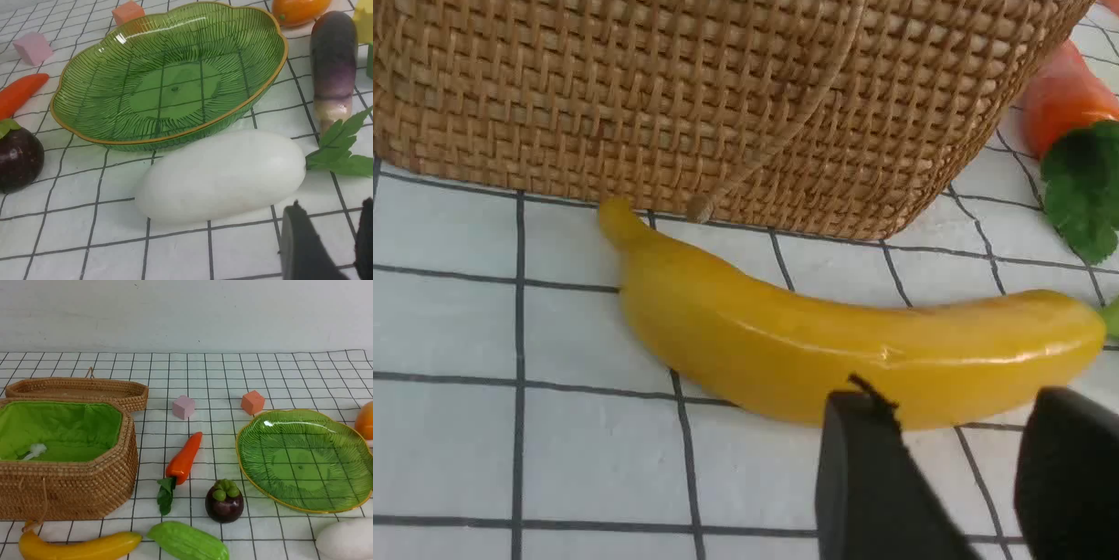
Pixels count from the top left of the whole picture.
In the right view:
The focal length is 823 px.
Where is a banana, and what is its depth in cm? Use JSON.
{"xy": [847, 350], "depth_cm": 22.8}
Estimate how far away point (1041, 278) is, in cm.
34.8
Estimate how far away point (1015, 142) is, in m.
0.42
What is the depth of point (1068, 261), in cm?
36.3
